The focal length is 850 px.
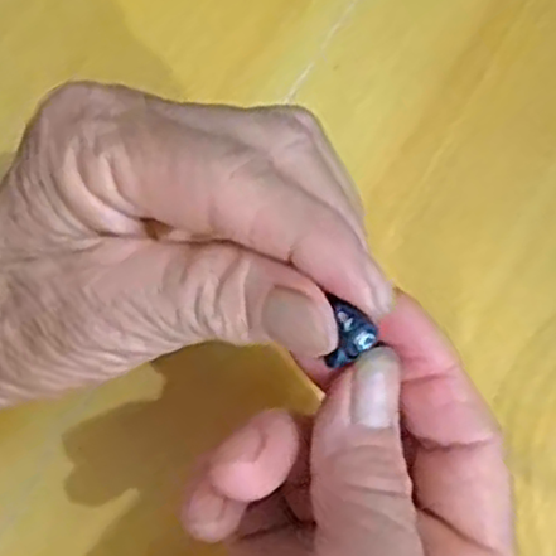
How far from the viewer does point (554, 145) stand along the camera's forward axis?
0.302m

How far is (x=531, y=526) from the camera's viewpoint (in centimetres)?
26.6

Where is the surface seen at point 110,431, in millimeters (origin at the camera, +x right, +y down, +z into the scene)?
(-53, 49, 268)

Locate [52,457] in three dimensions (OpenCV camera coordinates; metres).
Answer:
(-0.071, 0.056, 0.265)

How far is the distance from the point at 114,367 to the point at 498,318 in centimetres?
14.2

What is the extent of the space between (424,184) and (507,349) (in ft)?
0.202

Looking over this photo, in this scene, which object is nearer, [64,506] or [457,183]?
[64,506]

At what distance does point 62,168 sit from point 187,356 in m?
0.101

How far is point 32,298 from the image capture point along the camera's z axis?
0.629ft

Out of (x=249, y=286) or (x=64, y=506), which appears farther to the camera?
(x=64, y=506)

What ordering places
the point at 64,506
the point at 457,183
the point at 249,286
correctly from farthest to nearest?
the point at 457,183, the point at 64,506, the point at 249,286

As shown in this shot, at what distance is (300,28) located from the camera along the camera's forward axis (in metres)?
0.312

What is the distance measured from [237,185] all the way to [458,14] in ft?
0.574

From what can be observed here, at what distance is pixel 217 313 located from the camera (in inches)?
7.30

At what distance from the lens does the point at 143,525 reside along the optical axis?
25.7 centimetres

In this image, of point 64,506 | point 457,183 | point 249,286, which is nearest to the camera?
point 249,286

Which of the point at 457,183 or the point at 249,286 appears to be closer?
the point at 249,286

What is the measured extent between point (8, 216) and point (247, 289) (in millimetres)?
59

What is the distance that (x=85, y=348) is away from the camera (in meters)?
0.190

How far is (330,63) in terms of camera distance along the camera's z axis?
0.306 meters

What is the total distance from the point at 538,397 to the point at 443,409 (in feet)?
0.281

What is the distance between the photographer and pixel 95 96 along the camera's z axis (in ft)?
0.637

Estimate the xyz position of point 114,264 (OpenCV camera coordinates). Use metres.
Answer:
(-0.037, -0.003, 0.188)
